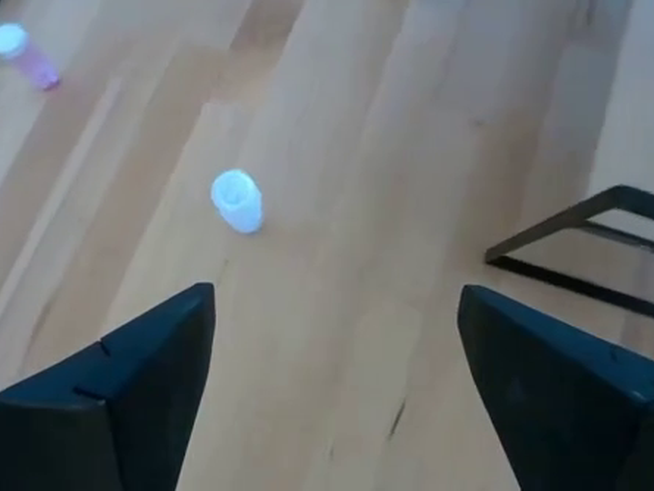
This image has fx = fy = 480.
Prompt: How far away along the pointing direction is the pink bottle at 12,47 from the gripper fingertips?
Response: The pink bottle at 12,47 is 31.1 centimeters ahead.

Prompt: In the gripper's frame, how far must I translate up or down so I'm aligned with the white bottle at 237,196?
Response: It's 3.9 centimeters down.

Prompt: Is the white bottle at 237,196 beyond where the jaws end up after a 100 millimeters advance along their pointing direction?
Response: Yes

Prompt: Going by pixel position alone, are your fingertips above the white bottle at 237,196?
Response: No.

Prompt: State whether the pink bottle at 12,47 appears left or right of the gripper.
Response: Should be left.

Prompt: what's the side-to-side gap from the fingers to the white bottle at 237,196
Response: About 5.1 centimeters to the left, I think.

